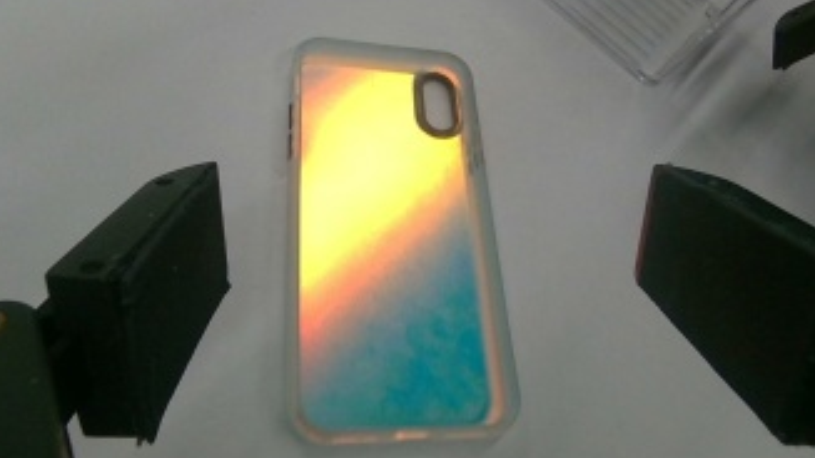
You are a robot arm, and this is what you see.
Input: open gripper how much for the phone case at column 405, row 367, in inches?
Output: Approx. 3.0 inches.
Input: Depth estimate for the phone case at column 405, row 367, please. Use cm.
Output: Approx. 17.6 centimeters.
